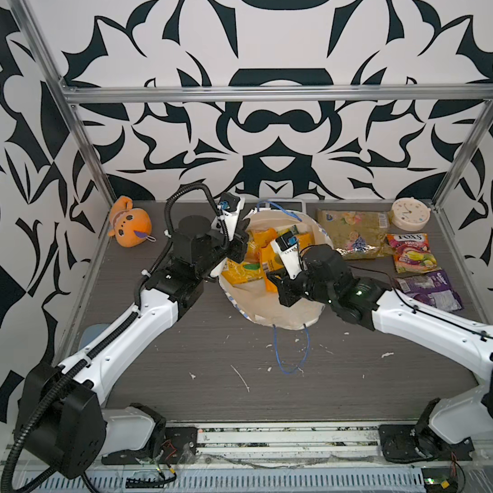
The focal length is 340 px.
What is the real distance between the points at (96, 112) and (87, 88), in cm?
7.2
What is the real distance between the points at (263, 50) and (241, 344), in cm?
76.8
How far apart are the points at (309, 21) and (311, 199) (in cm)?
57.5
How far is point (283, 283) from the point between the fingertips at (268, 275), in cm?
11.3
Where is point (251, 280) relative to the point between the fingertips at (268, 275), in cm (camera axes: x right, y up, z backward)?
-4.7, -3.7, -20.1
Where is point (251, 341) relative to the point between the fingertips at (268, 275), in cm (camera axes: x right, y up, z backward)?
-4.2, -18.8, -10.6
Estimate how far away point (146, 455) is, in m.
0.676
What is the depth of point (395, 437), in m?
0.756
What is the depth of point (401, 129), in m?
1.064
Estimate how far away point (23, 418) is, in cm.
42.4
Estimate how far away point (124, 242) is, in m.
1.061
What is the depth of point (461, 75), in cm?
93.8
